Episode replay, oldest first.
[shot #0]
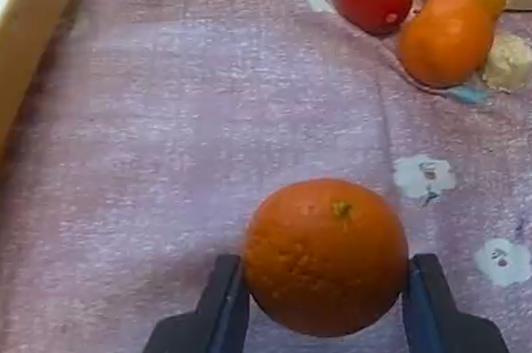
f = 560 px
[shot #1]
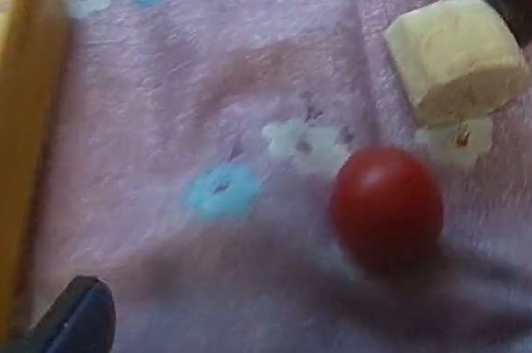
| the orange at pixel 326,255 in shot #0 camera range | 10.4 centimetres |
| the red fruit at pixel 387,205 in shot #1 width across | 2.9 centimetres |
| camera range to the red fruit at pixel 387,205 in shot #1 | 13.5 centimetres |
